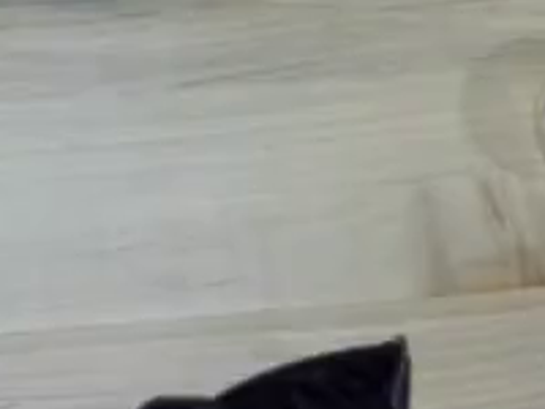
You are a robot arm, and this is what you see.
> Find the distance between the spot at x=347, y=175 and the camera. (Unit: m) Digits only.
0.380
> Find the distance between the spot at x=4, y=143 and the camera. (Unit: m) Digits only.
0.391
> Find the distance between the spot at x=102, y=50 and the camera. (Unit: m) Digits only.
0.402
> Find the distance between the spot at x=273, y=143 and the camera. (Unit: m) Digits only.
0.386
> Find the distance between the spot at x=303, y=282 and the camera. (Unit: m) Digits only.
0.367
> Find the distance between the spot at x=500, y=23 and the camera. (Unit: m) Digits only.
0.398
